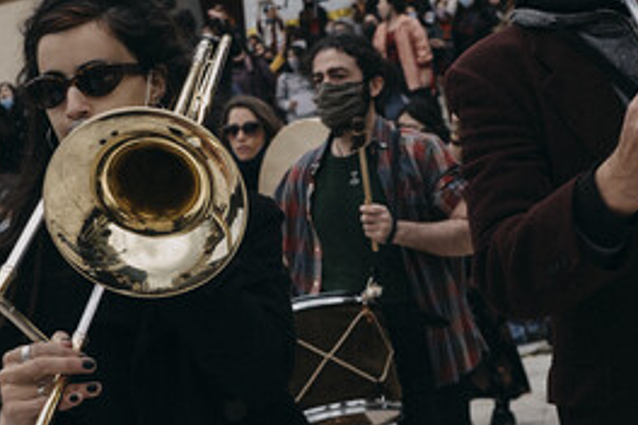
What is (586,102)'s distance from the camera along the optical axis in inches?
81.9

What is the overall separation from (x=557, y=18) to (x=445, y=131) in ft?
17.5

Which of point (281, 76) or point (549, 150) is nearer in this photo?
point (549, 150)

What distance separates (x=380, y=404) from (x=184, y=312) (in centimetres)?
195

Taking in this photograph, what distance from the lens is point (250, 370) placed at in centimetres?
231

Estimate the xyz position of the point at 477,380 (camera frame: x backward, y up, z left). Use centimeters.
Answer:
(-477, -61, -58)

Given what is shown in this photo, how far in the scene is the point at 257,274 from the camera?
8.09 feet

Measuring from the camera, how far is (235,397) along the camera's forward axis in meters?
2.37

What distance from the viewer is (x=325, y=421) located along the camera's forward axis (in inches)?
161

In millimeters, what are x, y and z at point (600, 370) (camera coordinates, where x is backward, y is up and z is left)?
(-2017, -245, -436)

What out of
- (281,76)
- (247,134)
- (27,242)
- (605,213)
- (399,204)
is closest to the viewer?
(605,213)

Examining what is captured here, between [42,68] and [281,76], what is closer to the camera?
[42,68]

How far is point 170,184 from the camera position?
88.8 inches

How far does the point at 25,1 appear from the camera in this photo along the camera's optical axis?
23.8m

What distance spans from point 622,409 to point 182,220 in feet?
2.58

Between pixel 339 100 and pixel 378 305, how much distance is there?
2.55 ft

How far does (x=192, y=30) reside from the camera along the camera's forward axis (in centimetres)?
329

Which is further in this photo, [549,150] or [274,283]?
[274,283]

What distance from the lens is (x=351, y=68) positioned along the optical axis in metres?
4.85

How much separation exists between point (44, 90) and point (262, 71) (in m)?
11.9

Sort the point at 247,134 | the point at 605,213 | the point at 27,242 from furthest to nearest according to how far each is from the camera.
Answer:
the point at 247,134 > the point at 27,242 > the point at 605,213

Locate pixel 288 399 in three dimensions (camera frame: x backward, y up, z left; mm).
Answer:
(-2455, -349, 56)

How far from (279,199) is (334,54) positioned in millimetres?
601
